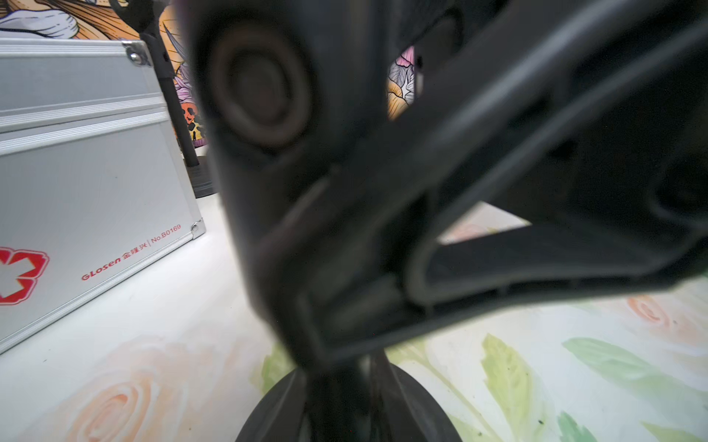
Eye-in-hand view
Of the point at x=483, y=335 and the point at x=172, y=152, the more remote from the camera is the point at x=172, y=152.
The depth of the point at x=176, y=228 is 0.235 metres.
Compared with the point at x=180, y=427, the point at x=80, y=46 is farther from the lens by 0.023 metres.
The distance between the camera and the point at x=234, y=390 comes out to 0.145 metres.
